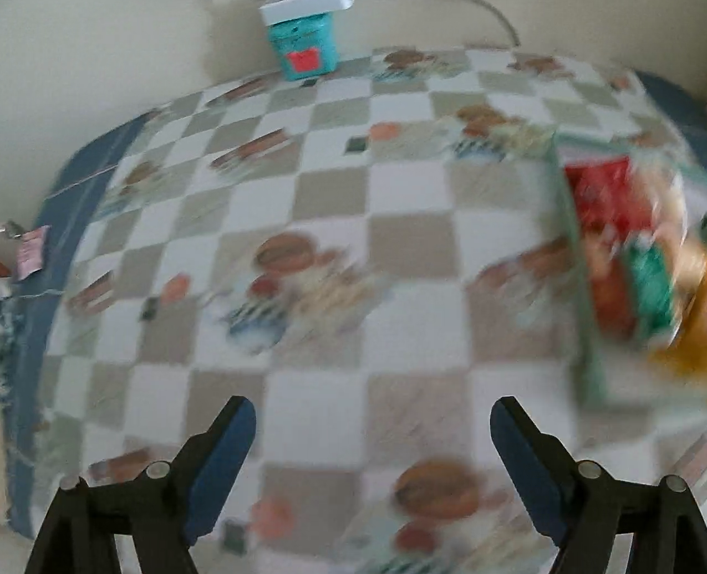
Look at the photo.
Q1. What's the camera depth reading for pixel (x=474, y=165)? Roughly is fine.
A1. 27 centimetres

Q2. For pixel (x=192, y=141) and pixel (x=622, y=284), how much farther from the camera is the first? Roughly is fine.
A2. 23 centimetres

Q3. Which would the camera see as farther away: pixel (x=555, y=405) or pixel (x=331, y=149)?
A3. pixel (x=331, y=149)

Q4. What's the z-distance of pixel (x=395, y=257) from the camera? Roughly is fine.
A4. 24 centimetres

Q5. What's the depth of pixel (x=320, y=297) in this frame? Roughly is fine.
A5. 24 centimetres

